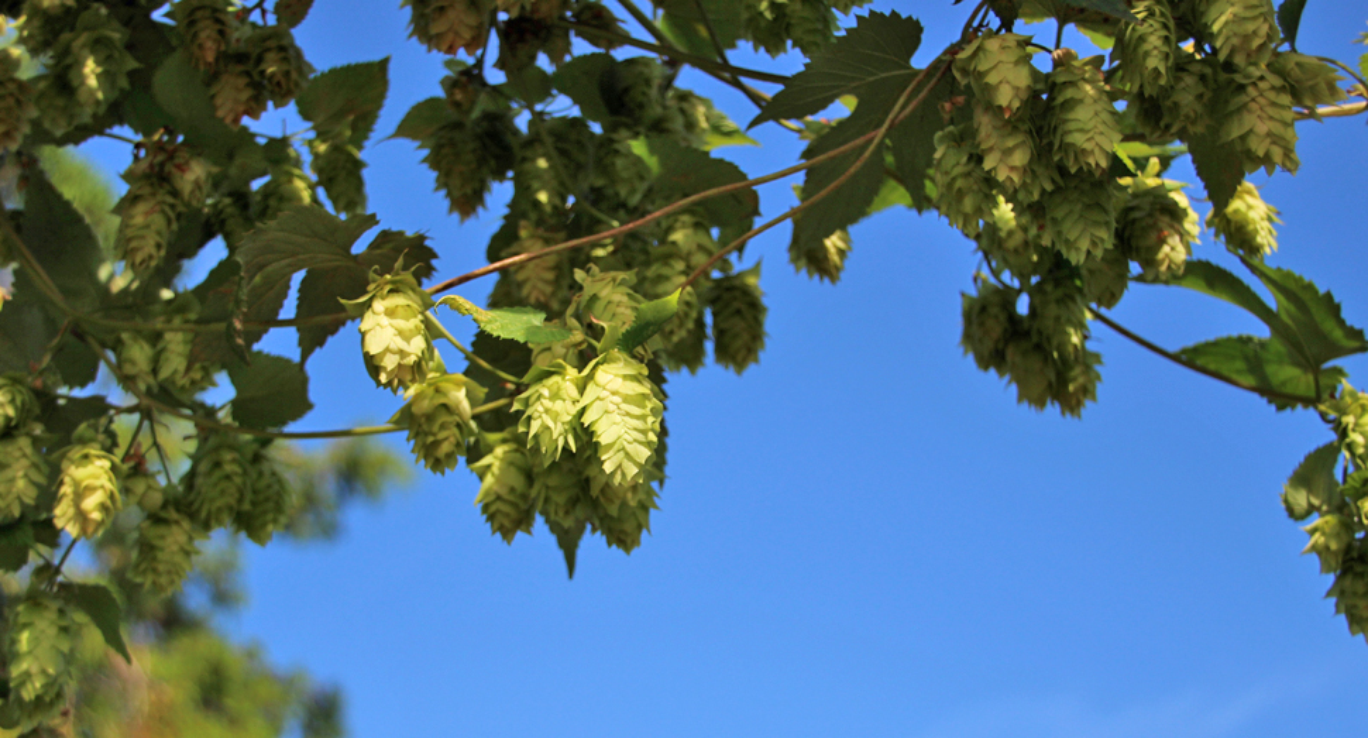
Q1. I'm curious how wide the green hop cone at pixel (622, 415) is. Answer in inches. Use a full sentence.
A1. The span of the green hop cone at pixel (622, 415) from edge to edge is 0.9 in.

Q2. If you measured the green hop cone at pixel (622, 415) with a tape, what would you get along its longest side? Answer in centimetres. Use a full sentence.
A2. The actual length of the green hop cone at pixel (622, 415) is close to 3.6 cm.

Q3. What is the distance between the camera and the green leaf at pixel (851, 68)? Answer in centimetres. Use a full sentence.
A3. The range from the camera to the green leaf at pixel (851, 68) is 46.0 cm.

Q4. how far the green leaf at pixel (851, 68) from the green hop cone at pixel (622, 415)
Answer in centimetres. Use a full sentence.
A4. The green hop cone at pixel (622, 415) lies at a distance from the green leaf at pixel (851, 68) of about 16.1 cm.

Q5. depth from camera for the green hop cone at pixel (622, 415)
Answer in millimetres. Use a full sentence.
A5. The estimated depth of the green hop cone at pixel (622, 415) from the camera is 370 mm.

